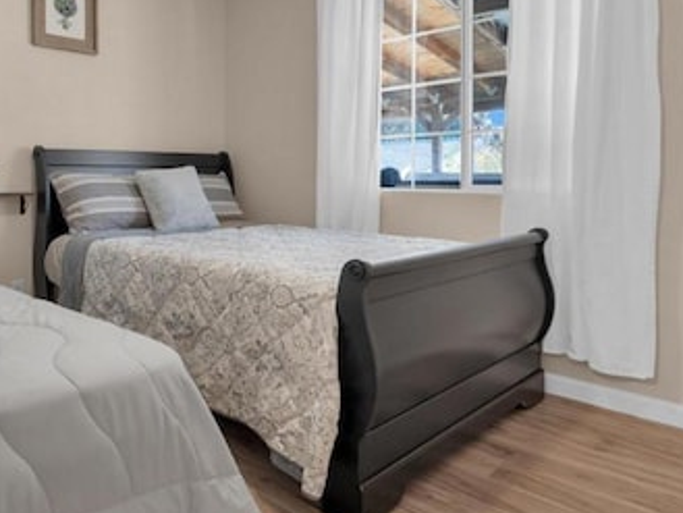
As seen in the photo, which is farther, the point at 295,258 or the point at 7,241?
the point at 7,241

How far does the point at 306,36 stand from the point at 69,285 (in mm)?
2196

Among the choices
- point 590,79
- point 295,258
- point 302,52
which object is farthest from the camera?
point 302,52

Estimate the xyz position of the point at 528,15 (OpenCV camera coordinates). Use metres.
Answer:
(0.84, -1.14, 2.83)

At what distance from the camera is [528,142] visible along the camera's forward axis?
115 inches

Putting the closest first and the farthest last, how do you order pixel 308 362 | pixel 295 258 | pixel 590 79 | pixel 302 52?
pixel 308 362, pixel 295 258, pixel 590 79, pixel 302 52

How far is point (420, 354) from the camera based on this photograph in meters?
1.97

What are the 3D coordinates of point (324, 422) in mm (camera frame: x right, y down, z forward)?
(-66, 468, 1755)

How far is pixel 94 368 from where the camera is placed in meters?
1.21

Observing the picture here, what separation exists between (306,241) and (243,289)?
0.85 meters

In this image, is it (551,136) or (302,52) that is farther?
(302,52)

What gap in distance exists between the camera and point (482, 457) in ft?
7.75

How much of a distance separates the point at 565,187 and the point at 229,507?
2124mm

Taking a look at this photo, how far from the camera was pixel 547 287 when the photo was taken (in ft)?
9.33

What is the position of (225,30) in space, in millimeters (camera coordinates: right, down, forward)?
(-859, -1687, 4052)

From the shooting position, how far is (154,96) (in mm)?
3585

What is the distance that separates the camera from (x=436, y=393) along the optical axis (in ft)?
6.96

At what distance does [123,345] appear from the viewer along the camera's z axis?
53.2 inches

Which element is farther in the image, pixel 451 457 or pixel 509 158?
pixel 509 158

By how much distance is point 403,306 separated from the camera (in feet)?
6.23

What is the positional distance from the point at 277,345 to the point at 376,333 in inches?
13.1

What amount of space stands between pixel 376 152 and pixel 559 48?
1026 millimetres

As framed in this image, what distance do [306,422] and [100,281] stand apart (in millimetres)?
1306
